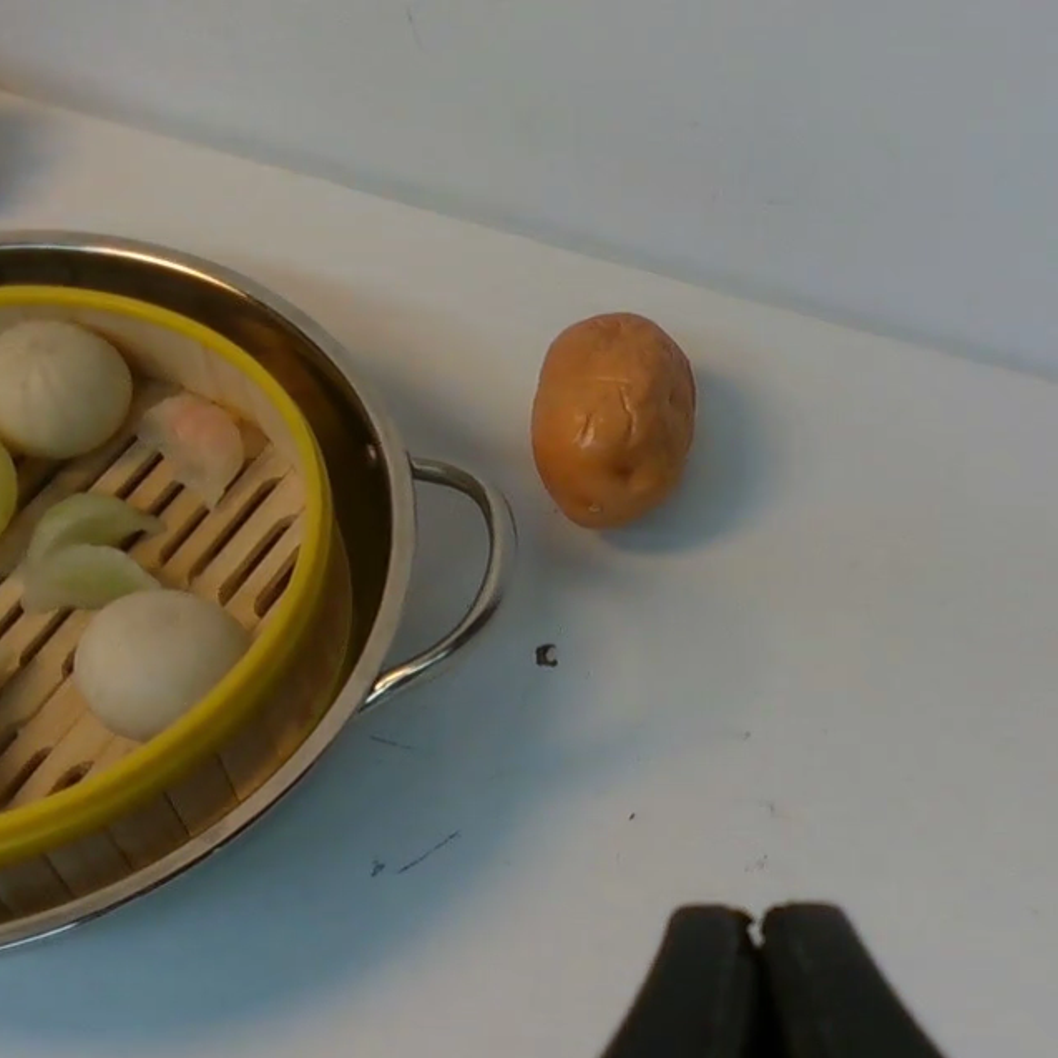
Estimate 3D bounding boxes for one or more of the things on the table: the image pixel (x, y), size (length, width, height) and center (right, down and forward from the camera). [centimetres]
1. brown potato: [613, 414], [7.4, 5.8, 6.0], [3.3, -3.2, 57.9] cm

